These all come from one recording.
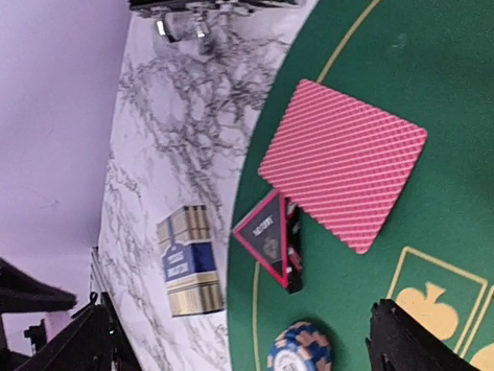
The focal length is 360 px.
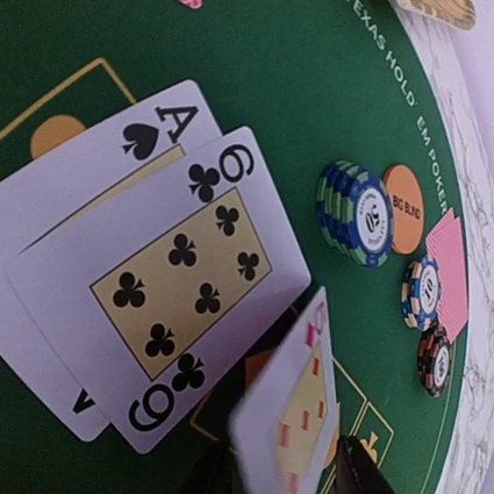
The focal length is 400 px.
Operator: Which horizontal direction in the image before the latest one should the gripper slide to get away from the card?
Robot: left
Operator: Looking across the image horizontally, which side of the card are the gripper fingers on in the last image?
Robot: right
